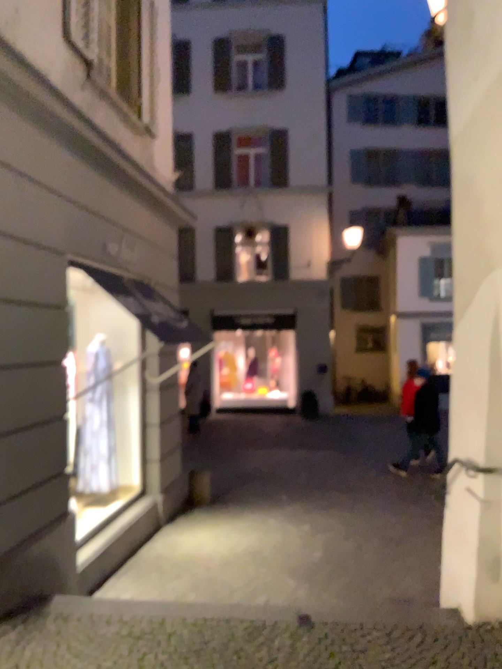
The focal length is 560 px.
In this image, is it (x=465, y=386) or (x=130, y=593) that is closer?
(x=465, y=386)

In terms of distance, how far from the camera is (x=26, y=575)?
3.67 meters

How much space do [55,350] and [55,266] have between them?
2.01 feet

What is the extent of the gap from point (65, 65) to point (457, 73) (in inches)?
117

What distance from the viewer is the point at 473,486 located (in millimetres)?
3156

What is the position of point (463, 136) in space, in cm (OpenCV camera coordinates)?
(132, -119, 349)

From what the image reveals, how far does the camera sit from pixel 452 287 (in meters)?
3.68

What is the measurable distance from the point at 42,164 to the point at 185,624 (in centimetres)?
311

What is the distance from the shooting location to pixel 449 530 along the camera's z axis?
333 centimetres

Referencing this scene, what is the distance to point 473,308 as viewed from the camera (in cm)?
336

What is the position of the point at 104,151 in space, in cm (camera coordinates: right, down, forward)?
(-123, -148, 475)

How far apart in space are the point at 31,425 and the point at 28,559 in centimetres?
87

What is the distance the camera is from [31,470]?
12.2ft

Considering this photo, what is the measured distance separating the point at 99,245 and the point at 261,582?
3.20 m

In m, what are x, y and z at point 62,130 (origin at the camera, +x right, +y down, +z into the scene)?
(-1.35, -1.42, 4.07)

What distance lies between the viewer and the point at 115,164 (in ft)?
16.4

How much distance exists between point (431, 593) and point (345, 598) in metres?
0.75

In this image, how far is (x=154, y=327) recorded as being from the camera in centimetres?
476

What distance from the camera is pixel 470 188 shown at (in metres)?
3.42
